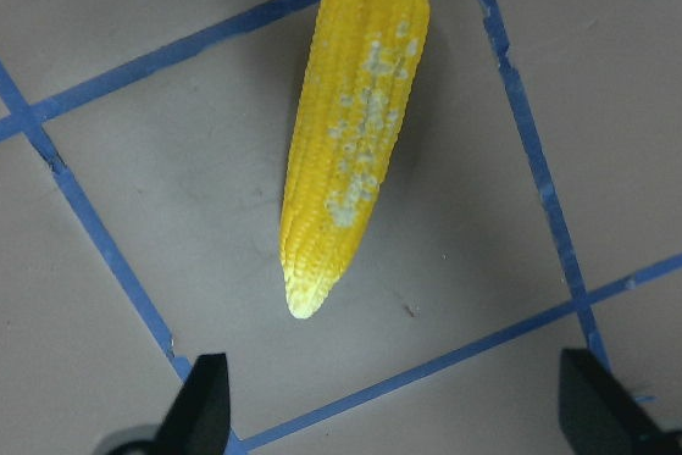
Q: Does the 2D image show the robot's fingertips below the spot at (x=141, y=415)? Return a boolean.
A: false
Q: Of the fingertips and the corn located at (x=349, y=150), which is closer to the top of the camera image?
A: the corn located at (x=349, y=150)
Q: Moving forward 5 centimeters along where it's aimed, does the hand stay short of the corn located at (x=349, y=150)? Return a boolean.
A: true
